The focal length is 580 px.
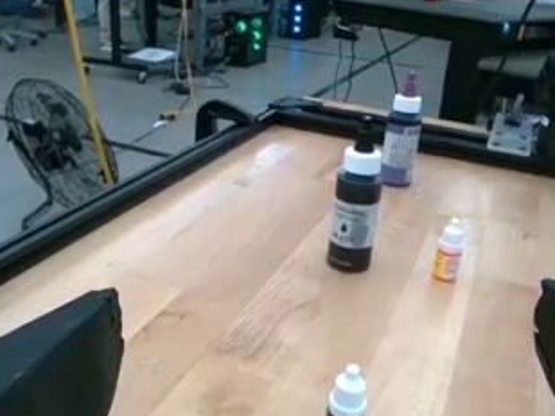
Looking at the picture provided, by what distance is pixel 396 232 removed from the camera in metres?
0.527

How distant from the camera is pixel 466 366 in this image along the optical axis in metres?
0.357

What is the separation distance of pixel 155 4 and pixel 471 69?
138.64 inches

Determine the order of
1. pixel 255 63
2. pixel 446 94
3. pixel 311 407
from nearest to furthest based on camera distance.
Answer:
1. pixel 311 407
2. pixel 446 94
3. pixel 255 63

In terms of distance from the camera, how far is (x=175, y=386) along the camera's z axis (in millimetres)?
315

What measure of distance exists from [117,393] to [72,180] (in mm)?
1835

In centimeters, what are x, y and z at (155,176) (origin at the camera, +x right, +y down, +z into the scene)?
(-11.9, -3.1, 56.4)

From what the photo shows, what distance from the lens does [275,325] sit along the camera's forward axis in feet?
1.254

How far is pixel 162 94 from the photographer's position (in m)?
3.564

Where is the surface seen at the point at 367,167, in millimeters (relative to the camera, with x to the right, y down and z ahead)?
(65, -30, 426)

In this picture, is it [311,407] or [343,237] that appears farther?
[343,237]

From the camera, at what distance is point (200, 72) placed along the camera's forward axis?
150.84 inches

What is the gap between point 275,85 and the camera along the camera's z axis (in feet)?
11.763

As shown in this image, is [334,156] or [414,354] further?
[334,156]

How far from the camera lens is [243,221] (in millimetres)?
520

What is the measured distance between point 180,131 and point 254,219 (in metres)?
2.527

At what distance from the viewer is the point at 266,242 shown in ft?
1.594

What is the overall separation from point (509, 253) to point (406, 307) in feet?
0.468

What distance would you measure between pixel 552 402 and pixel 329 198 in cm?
29.7

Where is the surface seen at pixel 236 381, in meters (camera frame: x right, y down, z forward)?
(-0.023, 0.096, 0.324)

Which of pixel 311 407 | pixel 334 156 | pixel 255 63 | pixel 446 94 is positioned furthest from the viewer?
pixel 255 63

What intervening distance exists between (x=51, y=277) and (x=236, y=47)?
386.8 cm

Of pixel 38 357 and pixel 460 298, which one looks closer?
pixel 38 357
